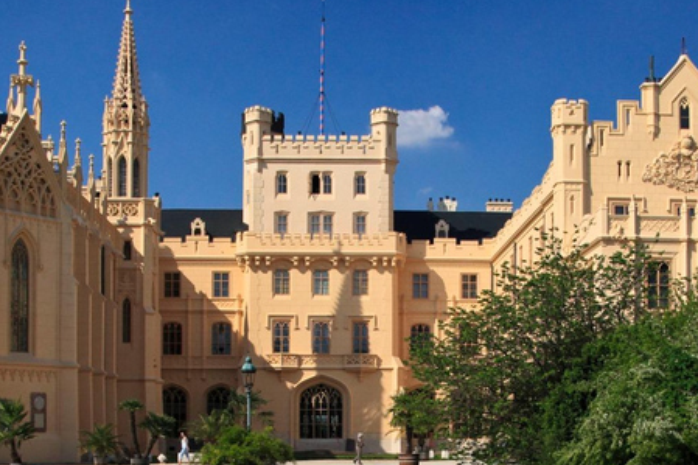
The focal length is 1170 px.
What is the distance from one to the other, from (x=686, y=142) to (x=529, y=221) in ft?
29.4

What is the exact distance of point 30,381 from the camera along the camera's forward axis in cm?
4670

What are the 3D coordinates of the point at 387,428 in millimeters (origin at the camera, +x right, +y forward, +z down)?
(2116, 63725, 10675)

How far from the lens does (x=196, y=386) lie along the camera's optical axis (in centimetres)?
6589

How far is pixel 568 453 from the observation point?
64.2ft

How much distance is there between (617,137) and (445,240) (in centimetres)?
1515

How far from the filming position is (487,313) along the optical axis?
34129mm

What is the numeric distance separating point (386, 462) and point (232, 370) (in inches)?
633

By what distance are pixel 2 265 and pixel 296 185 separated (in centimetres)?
2362

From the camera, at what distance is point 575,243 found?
51.0 metres

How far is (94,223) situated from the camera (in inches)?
2185

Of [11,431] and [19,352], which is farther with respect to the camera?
[19,352]

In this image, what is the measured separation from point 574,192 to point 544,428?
2668cm

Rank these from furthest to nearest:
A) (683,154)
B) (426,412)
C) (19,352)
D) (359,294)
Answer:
(359,294)
(683,154)
(19,352)
(426,412)

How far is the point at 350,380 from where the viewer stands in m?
64.2

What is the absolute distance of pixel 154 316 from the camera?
6214 cm

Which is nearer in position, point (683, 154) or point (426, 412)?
point (426, 412)

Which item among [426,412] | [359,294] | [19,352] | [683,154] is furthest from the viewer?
[359,294]

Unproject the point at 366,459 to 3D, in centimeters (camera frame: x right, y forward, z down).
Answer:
(82, 5610, 1091)

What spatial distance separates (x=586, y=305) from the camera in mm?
32761

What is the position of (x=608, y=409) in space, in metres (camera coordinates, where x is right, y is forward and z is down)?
(4.24, 19.24, 2.90)

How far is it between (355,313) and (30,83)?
76.7 ft

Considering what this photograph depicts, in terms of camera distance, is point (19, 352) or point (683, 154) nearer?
point (19, 352)
